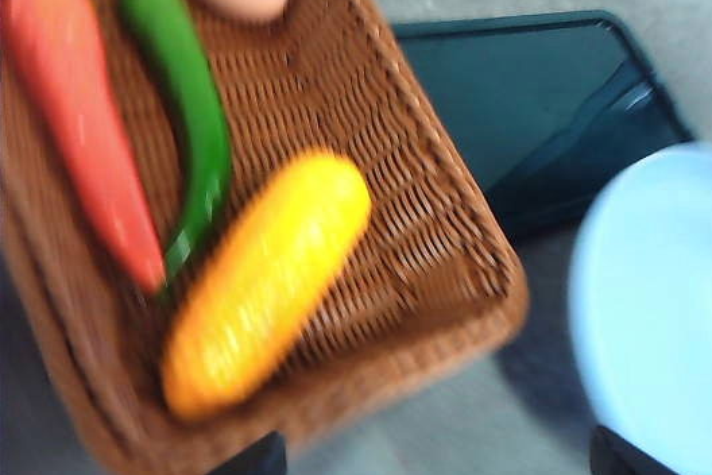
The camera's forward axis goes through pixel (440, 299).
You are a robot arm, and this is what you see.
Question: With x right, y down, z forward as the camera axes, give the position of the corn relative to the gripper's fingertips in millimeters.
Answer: -68, -49, 137

